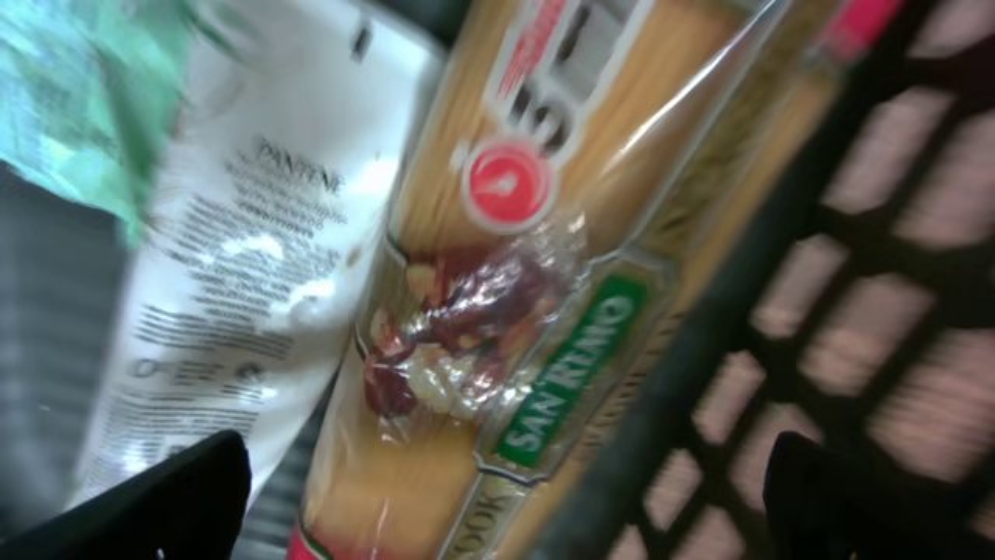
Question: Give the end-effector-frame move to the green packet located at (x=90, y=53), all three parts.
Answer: 9.1 cm left, 6.9 cm up and 5.2 cm forward in the gripper frame.

